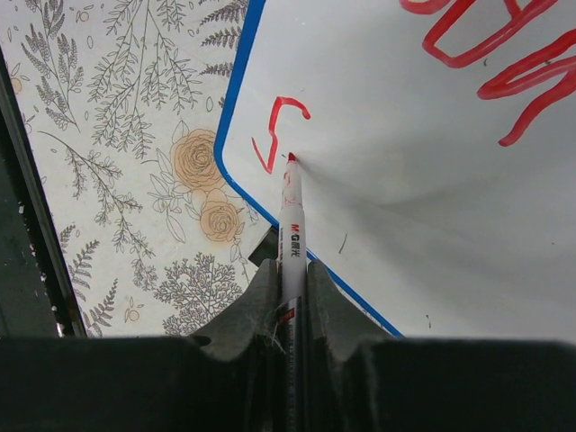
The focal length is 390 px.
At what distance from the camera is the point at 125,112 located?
10.14 inches

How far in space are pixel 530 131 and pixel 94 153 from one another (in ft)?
0.826

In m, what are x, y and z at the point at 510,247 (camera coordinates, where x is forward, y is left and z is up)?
(0.137, -0.080, -0.011)

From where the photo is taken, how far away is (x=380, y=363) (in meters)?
0.031

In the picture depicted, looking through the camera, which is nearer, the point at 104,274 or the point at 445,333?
the point at 445,333

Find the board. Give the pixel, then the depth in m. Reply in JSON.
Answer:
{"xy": [450, 225], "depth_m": 0.149}

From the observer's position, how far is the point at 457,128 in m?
0.123

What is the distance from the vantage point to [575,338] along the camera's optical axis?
0.143 meters

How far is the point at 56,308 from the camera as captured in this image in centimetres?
27.4

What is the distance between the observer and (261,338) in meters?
0.075

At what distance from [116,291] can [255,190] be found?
129 mm

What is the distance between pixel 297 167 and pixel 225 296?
124 mm

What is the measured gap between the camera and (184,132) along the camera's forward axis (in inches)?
10.01

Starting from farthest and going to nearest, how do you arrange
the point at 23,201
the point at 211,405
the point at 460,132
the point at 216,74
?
1. the point at 23,201
2. the point at 216,74
3. the point at 460,132
4. the point at 211,405

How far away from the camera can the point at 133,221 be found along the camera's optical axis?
26.3cm

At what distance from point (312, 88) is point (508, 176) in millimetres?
76

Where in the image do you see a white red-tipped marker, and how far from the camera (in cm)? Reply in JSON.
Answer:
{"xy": [292, 216], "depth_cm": 14.9}

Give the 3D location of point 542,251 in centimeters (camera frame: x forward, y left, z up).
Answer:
(13.0, -8.7, -1.2)
